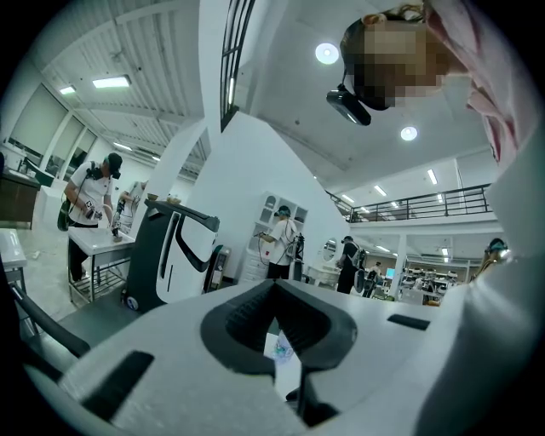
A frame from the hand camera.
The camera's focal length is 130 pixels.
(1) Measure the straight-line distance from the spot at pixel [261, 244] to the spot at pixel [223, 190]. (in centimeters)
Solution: roughly 122.7 cm
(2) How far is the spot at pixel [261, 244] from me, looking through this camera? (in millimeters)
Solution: roughly 2252 mm
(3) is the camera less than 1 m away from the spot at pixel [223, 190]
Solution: no
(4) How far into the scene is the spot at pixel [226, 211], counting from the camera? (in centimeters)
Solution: roughly 224.6 cm
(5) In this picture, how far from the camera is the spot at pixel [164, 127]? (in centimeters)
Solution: roughly 193.8 cm
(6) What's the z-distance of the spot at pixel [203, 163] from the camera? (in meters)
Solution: roughly 3.368 m
